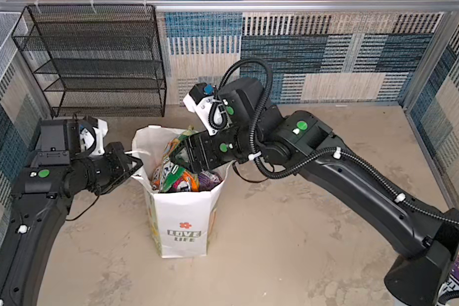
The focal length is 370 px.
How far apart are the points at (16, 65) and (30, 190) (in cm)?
70.0
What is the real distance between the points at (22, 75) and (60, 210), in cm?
74.6
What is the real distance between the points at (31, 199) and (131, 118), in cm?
72.1
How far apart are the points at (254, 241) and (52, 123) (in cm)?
56.6
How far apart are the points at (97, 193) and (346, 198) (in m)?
0.457
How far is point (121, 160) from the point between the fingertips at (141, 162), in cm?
10.3
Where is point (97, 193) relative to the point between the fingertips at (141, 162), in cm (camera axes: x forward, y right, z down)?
-6.6, -7.1, 5.6
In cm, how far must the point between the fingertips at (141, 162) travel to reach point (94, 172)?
14.5
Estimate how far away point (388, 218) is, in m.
0.481
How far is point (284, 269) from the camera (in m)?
0.892
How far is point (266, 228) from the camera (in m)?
0.956
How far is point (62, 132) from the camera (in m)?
0.592
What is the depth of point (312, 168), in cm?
51.3
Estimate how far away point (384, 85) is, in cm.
124.1
